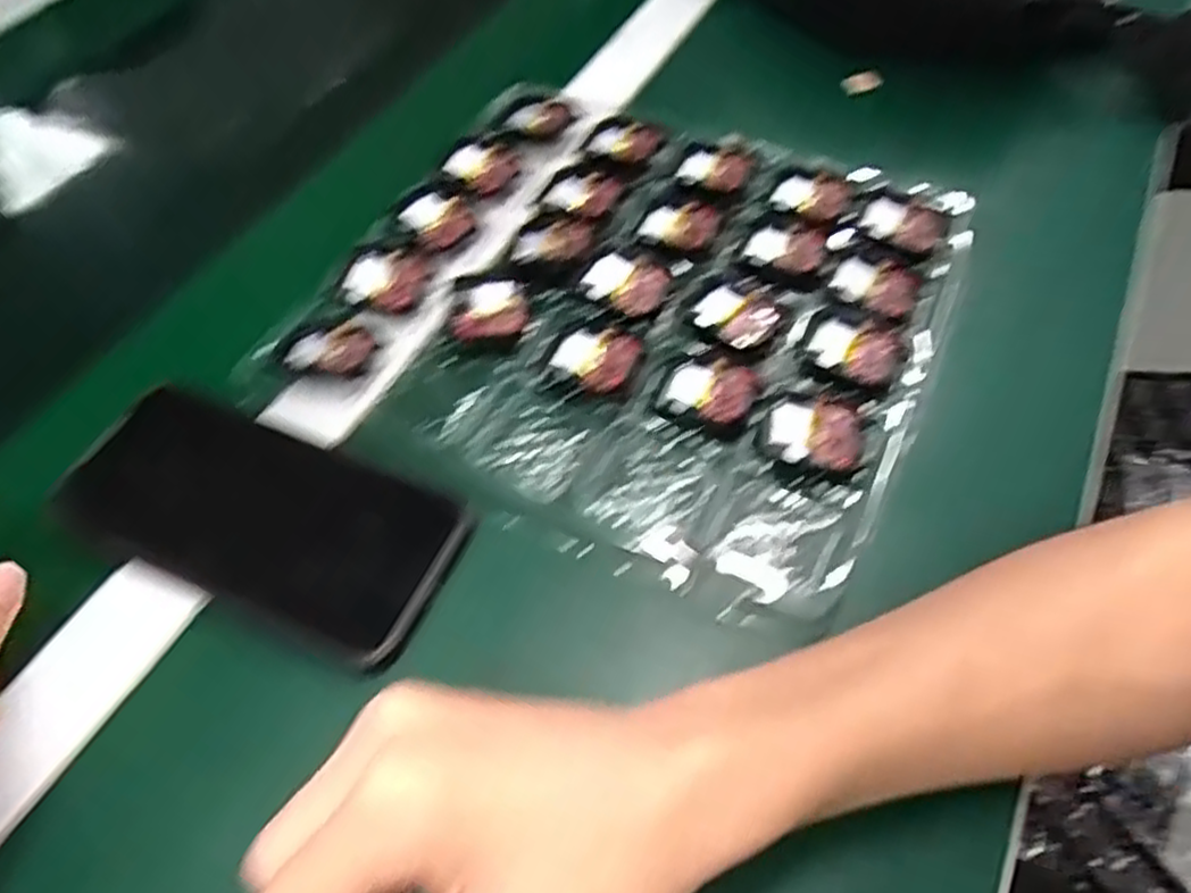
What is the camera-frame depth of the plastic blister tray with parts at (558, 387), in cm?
41.2
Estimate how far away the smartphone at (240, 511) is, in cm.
34.1
